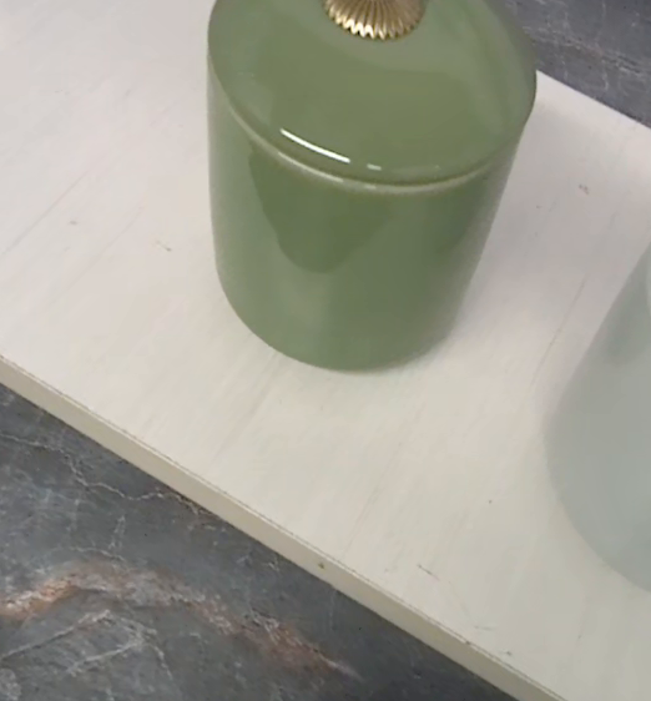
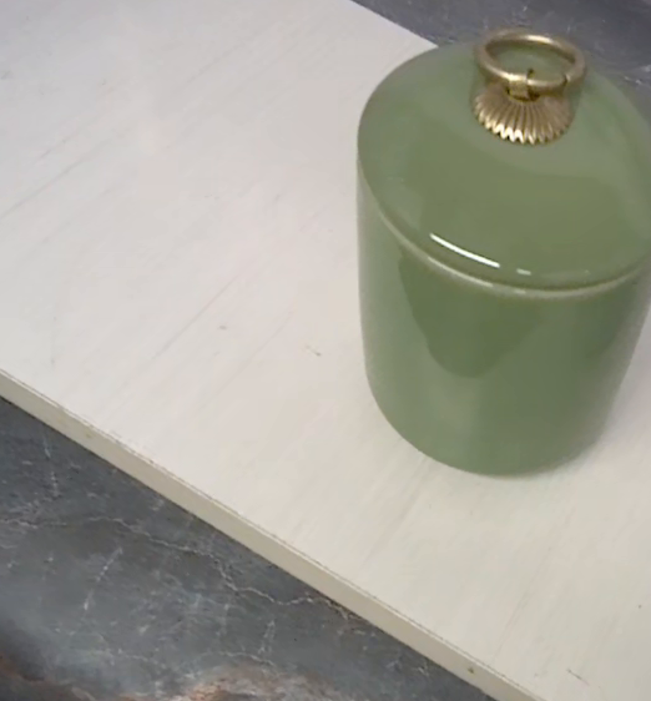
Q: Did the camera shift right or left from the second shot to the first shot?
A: right
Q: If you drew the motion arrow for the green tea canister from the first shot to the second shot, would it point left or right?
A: right
